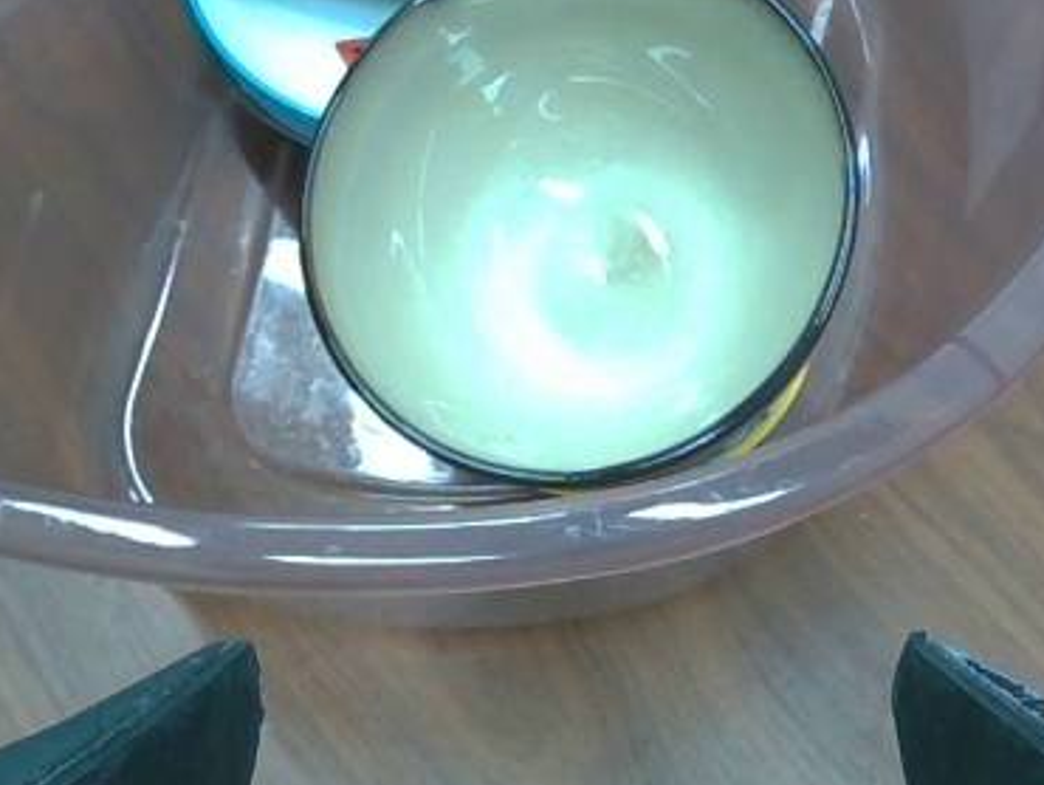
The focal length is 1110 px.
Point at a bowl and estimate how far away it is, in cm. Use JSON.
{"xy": [582, 224], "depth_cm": 30.6}
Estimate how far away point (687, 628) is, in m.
0.356
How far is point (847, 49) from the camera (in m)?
0.421
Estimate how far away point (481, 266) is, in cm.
29.7
